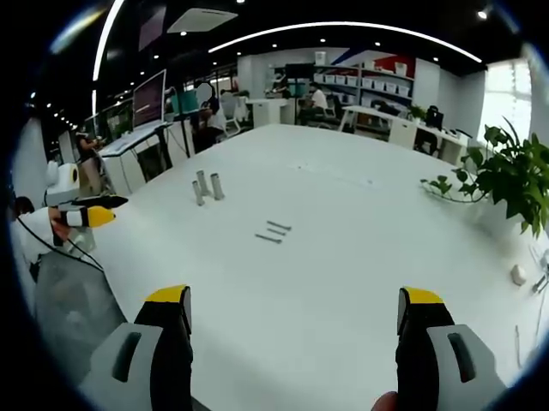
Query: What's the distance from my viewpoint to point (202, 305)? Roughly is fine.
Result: Roughly 22 cm.
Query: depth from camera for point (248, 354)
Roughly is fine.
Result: Point (248, 354) sits about 17 cm away.
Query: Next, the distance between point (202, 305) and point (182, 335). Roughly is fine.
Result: Best guess: 21 cm.
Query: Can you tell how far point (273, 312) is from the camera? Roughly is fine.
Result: Looks like 22 cm.
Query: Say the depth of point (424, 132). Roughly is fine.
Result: Looks like 275 cm.
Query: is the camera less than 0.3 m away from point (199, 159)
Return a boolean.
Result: false
